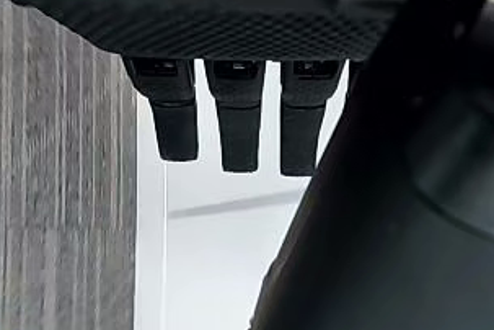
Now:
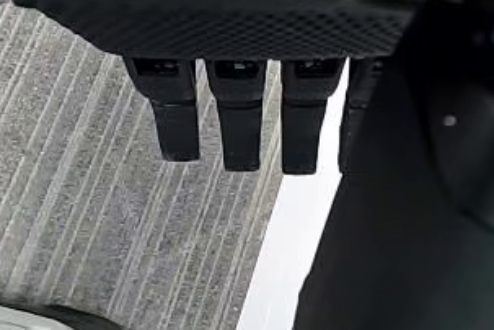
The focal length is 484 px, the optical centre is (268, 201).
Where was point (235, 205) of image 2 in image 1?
[97, 75]
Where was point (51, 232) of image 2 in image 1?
out of view
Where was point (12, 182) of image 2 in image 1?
out of view
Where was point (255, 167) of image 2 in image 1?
on the gripper
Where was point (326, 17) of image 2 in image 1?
on the gripper
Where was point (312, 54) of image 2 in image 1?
on the gripper
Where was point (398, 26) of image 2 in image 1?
on the gripper
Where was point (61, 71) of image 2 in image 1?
out of view
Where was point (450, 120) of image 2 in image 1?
on the gripper
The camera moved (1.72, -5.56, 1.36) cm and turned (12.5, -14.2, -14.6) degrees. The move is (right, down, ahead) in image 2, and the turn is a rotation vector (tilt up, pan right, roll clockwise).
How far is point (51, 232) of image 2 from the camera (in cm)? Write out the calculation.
Match in image 1: out of view, so can't triangulate
Depth by eye ≈ 58.7 cm
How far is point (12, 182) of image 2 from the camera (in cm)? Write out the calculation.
Match in image 1: out of view, so can't triangulate
Depth by eye ≈ 57.8 cm
